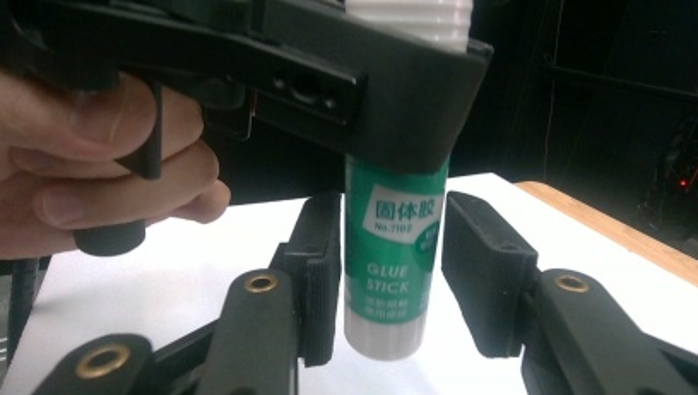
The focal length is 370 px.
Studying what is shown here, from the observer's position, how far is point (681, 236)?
65.80 inches

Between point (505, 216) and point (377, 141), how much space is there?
381 millimetres

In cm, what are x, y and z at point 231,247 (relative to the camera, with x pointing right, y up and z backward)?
(-9.9, -4.2, -31.5)

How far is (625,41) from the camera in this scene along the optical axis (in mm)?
1103

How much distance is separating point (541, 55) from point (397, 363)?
1293 mm

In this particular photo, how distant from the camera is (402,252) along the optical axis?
0.274ft

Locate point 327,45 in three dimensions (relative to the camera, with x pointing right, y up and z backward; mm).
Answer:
(-4, 28, -69)

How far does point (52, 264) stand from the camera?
27.4cm

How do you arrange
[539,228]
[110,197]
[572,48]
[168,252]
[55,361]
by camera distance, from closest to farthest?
[110,197], [55,361], [168,252], [539,228], [572,48]

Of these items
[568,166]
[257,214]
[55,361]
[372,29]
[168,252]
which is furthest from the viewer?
[568,166]

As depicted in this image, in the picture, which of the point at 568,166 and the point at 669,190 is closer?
the point at 568,166

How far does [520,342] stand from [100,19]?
3.79 inches

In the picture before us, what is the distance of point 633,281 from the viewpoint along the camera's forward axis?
1.068 feet

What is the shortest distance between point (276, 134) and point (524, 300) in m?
1.06

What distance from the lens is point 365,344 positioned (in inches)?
3.85

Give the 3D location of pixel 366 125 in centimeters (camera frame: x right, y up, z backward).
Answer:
(0.4, 1.4, -7.3)

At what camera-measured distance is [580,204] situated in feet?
1.66

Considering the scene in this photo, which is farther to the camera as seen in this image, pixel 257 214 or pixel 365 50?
pixel 257 214

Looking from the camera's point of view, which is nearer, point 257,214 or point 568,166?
point 257,214

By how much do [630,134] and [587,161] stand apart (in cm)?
14.7

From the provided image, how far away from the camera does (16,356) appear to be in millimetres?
205

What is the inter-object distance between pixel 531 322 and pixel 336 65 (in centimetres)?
5.9

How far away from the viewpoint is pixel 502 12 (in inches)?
46.66
